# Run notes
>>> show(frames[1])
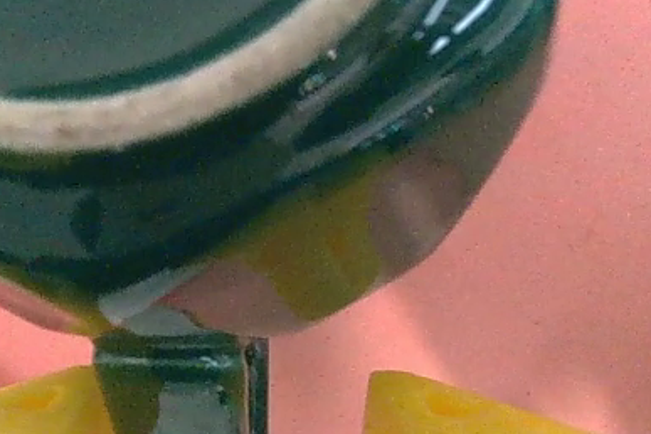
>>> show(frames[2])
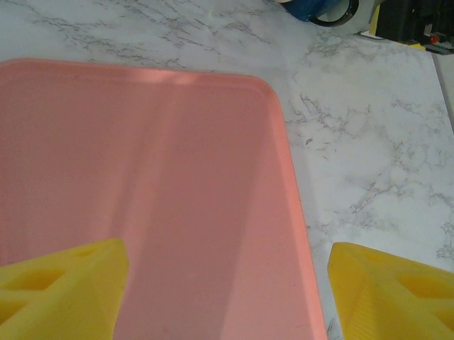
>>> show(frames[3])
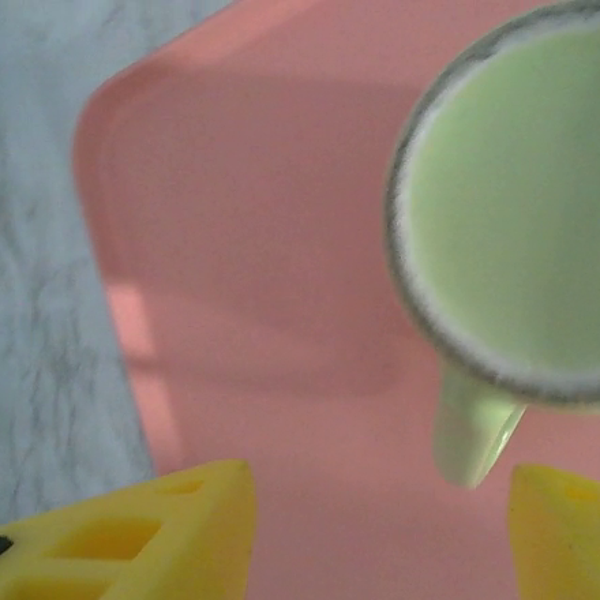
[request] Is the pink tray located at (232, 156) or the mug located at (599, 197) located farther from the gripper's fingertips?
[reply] the pink tray
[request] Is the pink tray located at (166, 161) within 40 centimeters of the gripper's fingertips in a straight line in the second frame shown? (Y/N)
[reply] Y
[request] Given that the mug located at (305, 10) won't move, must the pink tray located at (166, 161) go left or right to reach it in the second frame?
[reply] right
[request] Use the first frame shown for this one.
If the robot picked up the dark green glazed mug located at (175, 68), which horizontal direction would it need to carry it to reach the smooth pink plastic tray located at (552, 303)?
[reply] right
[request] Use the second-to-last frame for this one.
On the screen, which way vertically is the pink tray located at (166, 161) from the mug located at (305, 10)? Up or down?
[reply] down
